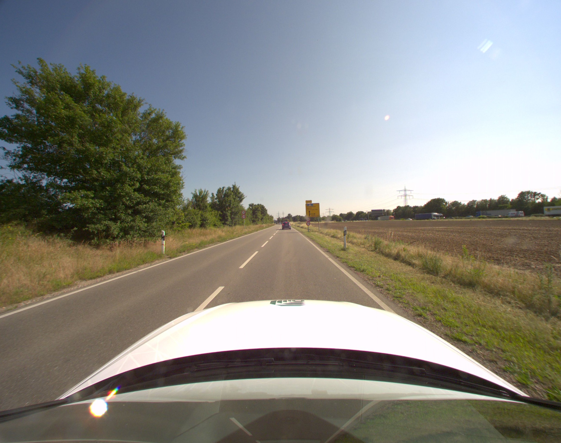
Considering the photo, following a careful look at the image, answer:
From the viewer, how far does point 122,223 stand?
33.2 ft

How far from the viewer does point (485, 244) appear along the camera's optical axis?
12.7 meters

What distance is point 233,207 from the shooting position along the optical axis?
108 ft

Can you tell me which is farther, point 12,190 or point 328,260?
point 12,190

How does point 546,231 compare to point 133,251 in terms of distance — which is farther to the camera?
point 546,231

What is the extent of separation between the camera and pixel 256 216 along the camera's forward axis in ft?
215

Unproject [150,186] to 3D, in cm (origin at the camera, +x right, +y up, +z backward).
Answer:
(-736, 183, -1149)

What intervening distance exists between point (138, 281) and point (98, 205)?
6.25 m

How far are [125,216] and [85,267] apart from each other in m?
4.51

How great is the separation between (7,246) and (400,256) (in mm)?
13170

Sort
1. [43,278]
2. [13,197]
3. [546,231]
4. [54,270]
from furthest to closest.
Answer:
[546,231]
[13,197]
[54,270]
[43,278]

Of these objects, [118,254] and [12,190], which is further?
[12,190]

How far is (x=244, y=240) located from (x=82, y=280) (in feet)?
39.7

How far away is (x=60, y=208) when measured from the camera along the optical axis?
10.9 metres

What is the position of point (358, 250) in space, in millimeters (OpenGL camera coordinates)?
(3772, -1513, -10671)

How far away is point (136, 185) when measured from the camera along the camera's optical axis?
35.3 ft

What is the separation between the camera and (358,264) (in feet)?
23.4

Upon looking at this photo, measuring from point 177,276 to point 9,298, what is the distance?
3.28 metres

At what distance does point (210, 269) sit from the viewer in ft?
22.6

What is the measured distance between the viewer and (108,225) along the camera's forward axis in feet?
33.2

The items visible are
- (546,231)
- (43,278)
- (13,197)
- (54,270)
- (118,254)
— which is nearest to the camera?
(43,278)

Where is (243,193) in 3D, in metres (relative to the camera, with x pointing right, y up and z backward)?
(-7.13, 4.70, -36.65)

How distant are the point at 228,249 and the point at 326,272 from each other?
7.37m
